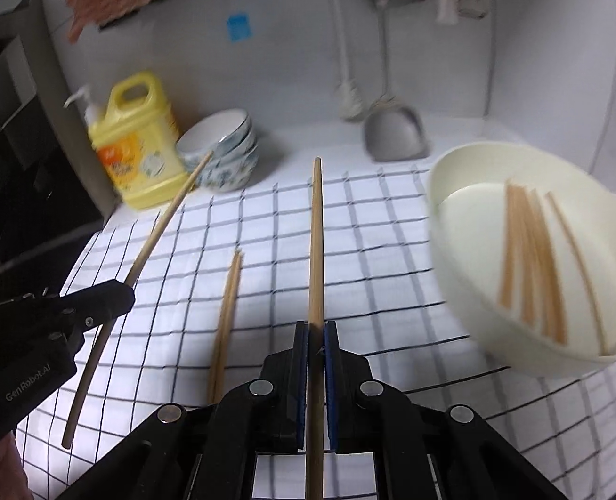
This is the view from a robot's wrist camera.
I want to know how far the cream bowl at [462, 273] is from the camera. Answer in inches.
6.9 in
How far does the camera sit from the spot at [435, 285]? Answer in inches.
10.2 in
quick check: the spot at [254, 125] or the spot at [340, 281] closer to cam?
the spot at [340, 281]
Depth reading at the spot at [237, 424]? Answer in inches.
2.4 in
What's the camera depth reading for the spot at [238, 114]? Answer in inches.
15.3 in
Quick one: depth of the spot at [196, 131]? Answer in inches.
15.9 in
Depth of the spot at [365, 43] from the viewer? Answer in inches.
14.0 in
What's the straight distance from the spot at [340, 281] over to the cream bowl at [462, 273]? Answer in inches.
5.1 in
